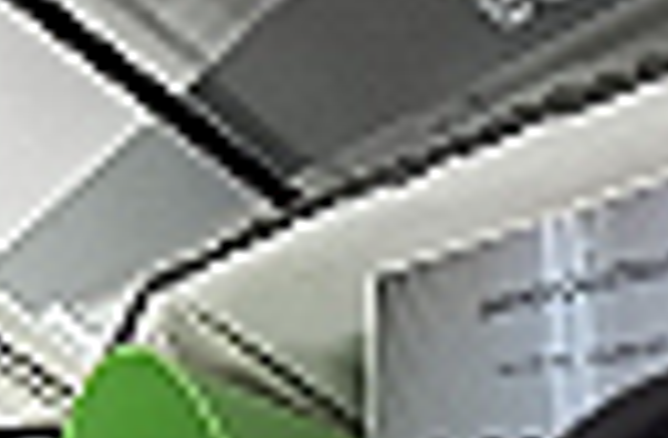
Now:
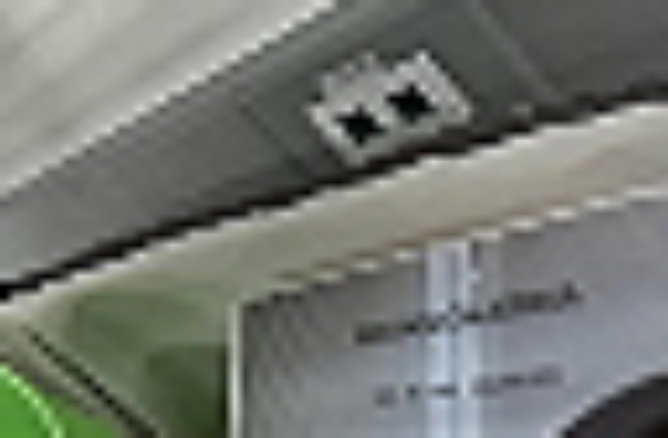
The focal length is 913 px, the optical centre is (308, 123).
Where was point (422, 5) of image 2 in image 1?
out of view
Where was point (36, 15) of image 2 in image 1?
out of view
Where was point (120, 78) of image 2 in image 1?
out of view
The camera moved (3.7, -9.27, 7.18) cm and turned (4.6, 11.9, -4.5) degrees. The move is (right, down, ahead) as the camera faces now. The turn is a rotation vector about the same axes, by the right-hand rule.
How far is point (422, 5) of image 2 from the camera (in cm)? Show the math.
Match in image 1: out of view, so can't triangulate
Depth by eye: about 31.6 cm
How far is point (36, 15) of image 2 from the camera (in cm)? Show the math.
Match in image 1: out of view, so can't triangulate
Depth by eye: about 48.9 cm
